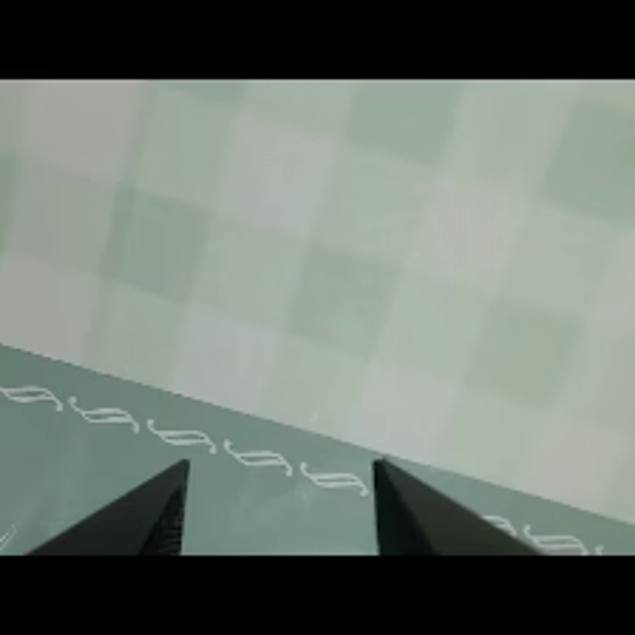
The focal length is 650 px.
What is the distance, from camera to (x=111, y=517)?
0.150 metres

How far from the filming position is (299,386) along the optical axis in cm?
28.3

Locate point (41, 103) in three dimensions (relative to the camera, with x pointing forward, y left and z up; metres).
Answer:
(0.254, 0.091, 0.098)

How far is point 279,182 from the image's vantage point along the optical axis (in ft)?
0.852

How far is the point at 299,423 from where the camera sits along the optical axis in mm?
288

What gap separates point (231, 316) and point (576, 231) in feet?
0.469

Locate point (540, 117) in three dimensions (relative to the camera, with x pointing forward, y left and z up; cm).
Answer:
(24.7, -10.0, 8.9)

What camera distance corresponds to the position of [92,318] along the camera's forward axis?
0.912 feet

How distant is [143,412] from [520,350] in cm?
16.5

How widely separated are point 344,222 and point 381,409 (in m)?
0.082

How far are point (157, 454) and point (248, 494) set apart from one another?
0.045 metres

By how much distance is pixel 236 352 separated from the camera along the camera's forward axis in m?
0.280

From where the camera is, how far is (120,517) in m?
0.150

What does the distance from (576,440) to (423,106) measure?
0.509ft

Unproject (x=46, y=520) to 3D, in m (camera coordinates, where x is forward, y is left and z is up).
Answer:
(0.304, 0.107, -0.078)

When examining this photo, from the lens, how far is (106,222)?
0.873 ft

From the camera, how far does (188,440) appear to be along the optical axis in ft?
0.960

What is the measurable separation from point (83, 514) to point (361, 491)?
130 millimetres
